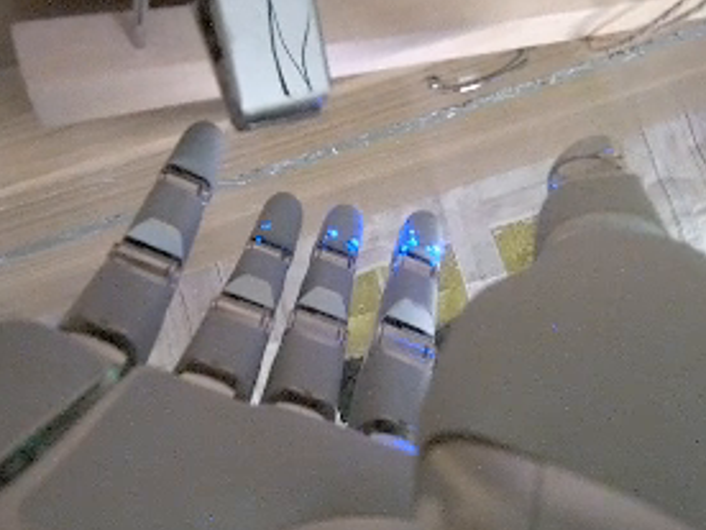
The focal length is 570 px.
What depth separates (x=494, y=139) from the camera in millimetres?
404

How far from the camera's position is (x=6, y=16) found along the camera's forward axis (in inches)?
5.02

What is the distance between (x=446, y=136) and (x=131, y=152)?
198 mm

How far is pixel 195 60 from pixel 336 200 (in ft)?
1.01

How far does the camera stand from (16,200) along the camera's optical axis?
0.775 feet

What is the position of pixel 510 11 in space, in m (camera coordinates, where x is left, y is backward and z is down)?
(-0.046, -0.166, -0.068)

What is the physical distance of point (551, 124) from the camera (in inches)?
16.33

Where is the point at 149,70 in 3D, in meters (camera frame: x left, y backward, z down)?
(0.048, -0.135, -0.043)

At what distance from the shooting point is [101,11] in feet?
0.45

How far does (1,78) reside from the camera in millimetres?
150

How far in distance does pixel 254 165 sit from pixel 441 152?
0.501 ft

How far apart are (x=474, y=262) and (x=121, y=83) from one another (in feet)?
1.51

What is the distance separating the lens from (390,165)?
1.252 feet

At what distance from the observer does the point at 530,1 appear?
0.17 m

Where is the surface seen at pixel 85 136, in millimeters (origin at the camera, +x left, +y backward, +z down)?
(93, -198, -41)

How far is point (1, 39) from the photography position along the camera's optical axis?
0.14 metres
